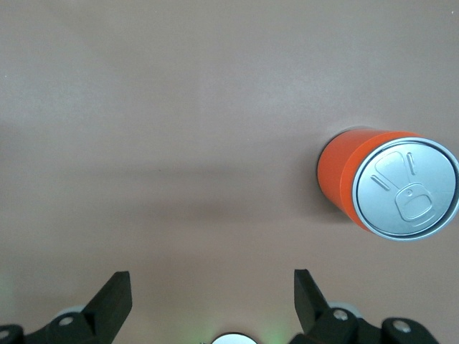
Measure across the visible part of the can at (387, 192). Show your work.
Physical size ≈ 16.8 cm
Endpoints: (384, 237), (392, 131)
Apparent size = sqrt((392 - 384)^2 + (237 - 131)^2) = 106 px
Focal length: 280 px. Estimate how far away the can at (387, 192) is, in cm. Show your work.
Depth = focal length * physical size / apparent size = 280 * 16.8 / 106 = 44.4 cm
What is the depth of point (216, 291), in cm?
70.3
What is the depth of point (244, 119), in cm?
62.2
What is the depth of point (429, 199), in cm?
42.1
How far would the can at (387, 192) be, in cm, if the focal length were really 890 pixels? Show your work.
Depth = focal length * physical size / apparent size = 890 * 16.8 / 106 = 141.1 cm
